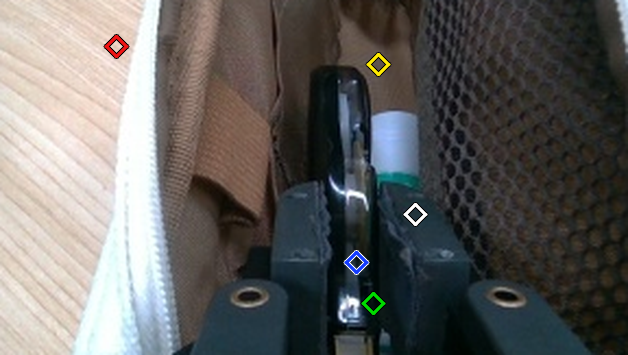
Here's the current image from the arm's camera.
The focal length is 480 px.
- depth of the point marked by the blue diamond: 10cm.
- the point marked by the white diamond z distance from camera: 9cm.
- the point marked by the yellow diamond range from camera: 21cm.
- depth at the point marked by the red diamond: 23cm.
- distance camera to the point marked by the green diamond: 10cm.
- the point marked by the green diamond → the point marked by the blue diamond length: 1cm.
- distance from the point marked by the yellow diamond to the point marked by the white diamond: 13cm.
